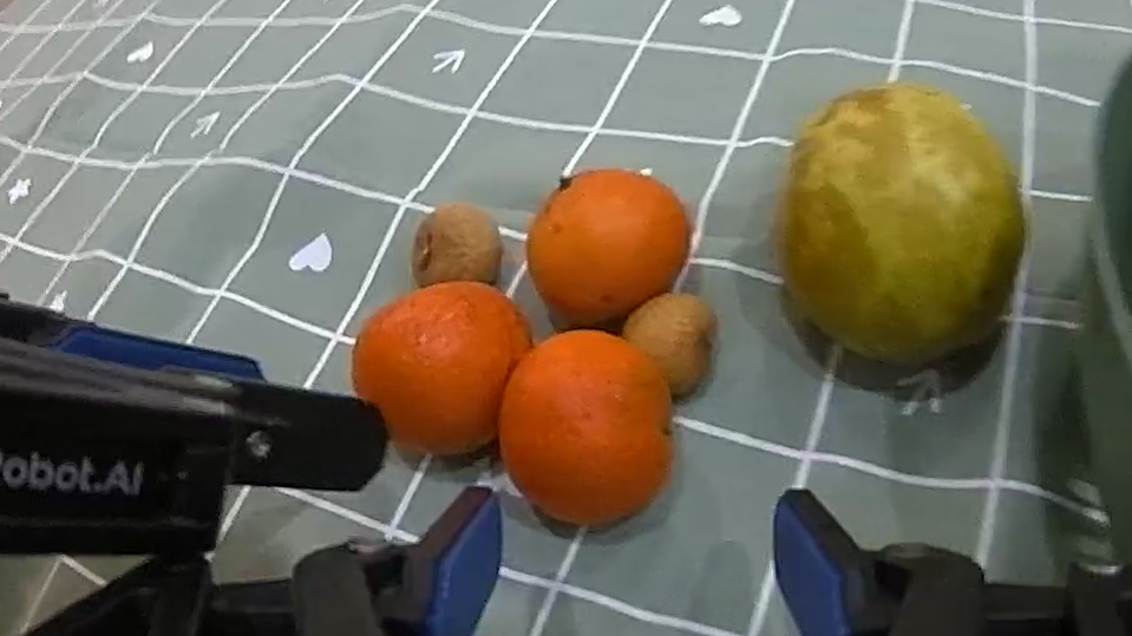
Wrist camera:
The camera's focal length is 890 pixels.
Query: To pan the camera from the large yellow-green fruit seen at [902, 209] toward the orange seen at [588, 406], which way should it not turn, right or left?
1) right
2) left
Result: 1) right
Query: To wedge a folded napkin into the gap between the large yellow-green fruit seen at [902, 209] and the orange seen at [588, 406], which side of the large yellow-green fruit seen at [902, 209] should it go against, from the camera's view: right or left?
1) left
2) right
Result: 1) left
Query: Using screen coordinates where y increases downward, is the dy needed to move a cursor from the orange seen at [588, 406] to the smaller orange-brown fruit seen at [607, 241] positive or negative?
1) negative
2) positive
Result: 1) negative
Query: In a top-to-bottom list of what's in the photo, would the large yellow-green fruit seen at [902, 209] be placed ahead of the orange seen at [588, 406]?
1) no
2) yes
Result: 2) yes
